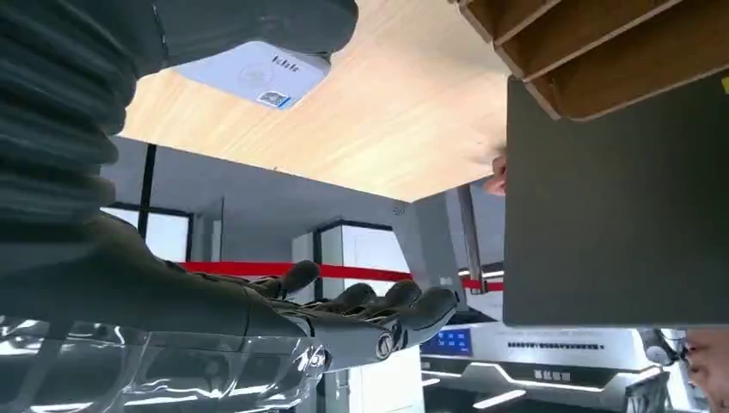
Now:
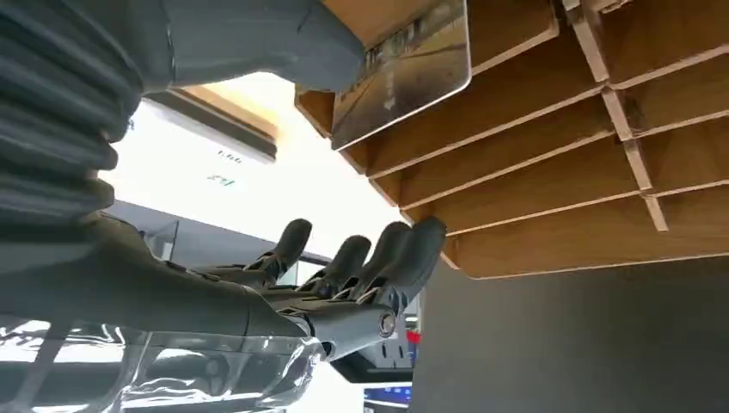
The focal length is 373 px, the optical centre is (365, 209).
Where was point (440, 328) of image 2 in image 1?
[528, 212]
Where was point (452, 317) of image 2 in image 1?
[541, 199]
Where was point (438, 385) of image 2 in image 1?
[534, 266]
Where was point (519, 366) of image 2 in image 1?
[629, 229]
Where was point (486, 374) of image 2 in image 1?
[590, 245]
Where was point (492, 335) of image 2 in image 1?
[591, 205]
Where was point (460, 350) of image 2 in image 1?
[555, 228]
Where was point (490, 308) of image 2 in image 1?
[584, 180]
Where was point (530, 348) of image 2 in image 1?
[640, 209]
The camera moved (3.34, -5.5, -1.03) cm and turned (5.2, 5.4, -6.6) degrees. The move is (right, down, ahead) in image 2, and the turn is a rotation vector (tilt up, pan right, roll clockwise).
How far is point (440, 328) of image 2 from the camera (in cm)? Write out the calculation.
In image 1: (528, 212)
Lens distortion: small
Without the rotation = (528, 212) rotated by (-5.2, -5.4, 6.6) degrees = (485, 261)
Disparity in y = 261 − 328 = -67 px
Pixels from centre = 261 − 209 = 52 px
Depth = (focal length × move down − pixels from centre × move ahead) ÷ disparity = (373 × (-5.5) − 52 × (-1.03)) ÷ (-67) = (-2051.5 − (-53.56)) ÷ (-67) = -1997.94 ÷ (-67) = 29.8 cm
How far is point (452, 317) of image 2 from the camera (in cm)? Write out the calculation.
In image 1: (541, 199)
Lens distortion: small
Without the rotation = (541, 199) rotated by (-5.2, -5.4, 6.6) degrees = (498, 250)
Disparity in y = 250 − 317 = -67 px
Pixels from centre = 250 − 209 = 41 px
Depth = (focal length × move down − pixels from centre × move ahead) ÷ disparity = (373 × (-5.5) − 41 × (-1.03)) ÷ (-67) = (-2051.5 − (-42.23)) ÷ (-67) = -2009.27 ÷ (-67) = 30.0 cm
